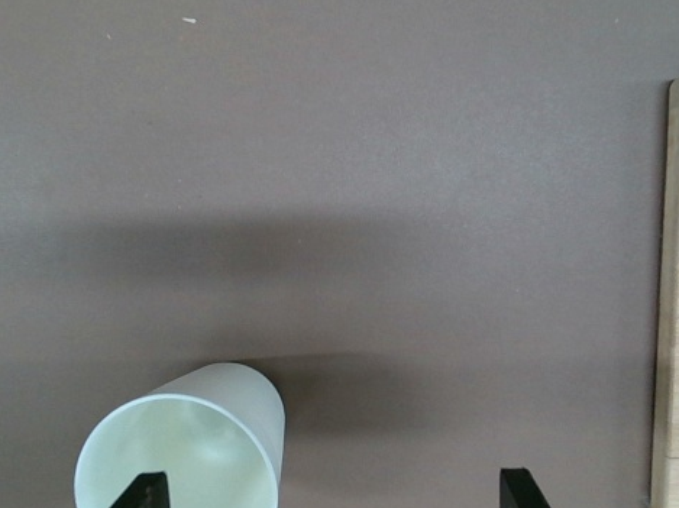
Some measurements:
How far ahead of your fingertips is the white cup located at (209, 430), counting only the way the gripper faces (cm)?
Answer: about 11.8cm
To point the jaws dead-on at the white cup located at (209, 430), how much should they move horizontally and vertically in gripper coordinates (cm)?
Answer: 7.0cm to the left and 3.3cm down
